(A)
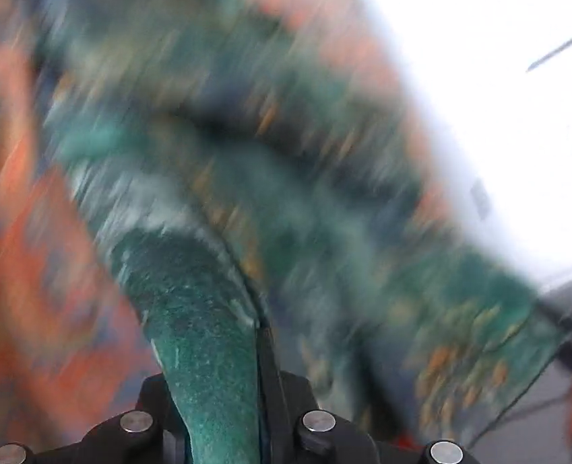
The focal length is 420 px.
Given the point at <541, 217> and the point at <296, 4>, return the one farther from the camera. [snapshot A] point at <541, 217>
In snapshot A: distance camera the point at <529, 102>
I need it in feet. 4.8
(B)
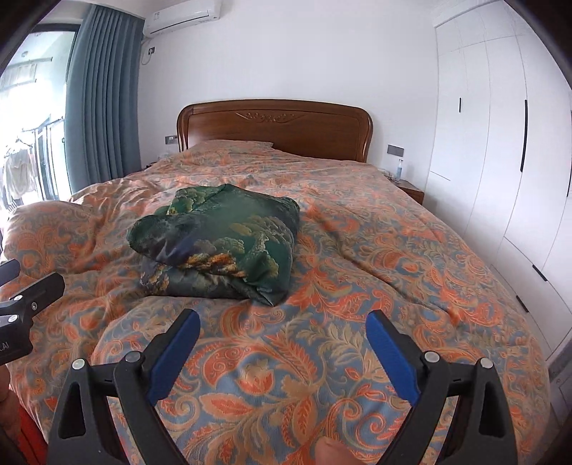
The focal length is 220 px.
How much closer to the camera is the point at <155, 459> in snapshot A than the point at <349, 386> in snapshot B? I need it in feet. 0.4
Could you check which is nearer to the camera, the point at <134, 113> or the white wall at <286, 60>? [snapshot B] white wall at <286, 60>
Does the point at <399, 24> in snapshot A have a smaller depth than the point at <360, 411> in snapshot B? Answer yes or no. no
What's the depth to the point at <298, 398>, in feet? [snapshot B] 0.6
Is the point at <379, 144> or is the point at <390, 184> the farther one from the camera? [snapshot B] point at <379, 144>
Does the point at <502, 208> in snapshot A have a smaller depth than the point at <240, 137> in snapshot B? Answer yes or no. yes
